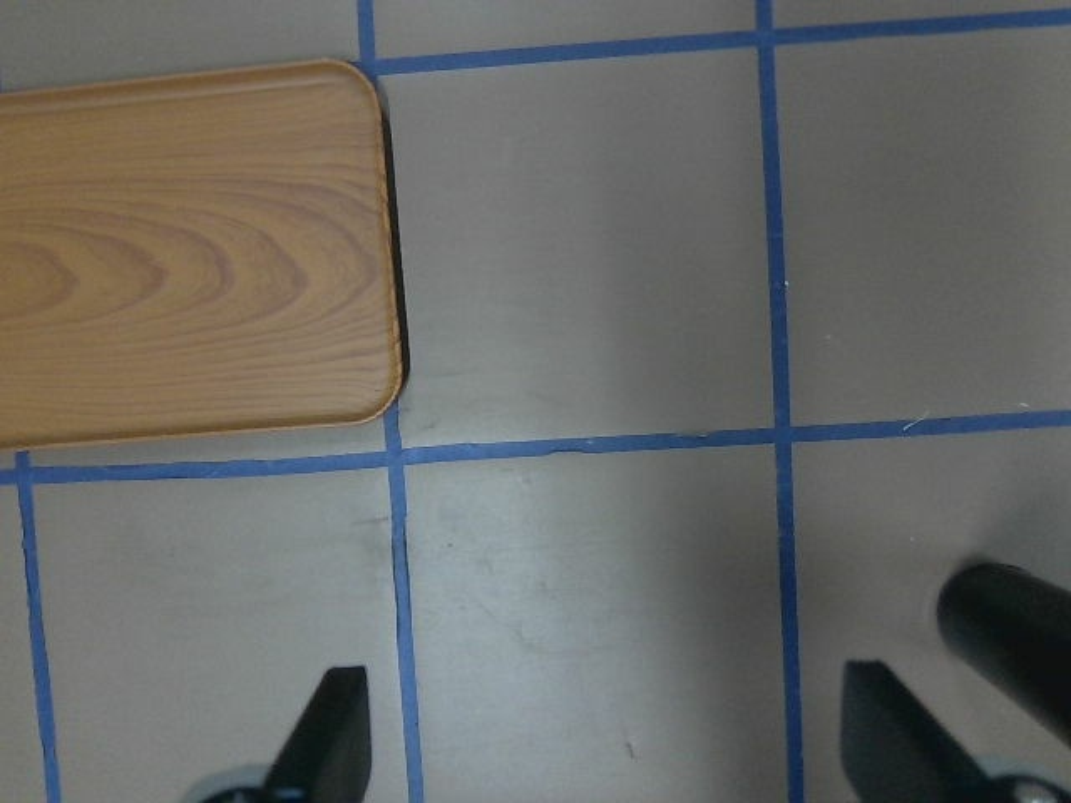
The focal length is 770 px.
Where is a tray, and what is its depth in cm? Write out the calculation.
Location: (198, 268)
Edges: (176, 77), (203, 432)
Apparent span = sqrt((203 - 176)^2 + (432 - 77)^2) = 356 px
True span: about 22.0 cm
Depth = focal length * true span / apparent span = 770 * 22.0 / 356 = 47.6 cm
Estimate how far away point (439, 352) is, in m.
0.482
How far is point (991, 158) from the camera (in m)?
0.463
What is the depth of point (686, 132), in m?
0.469
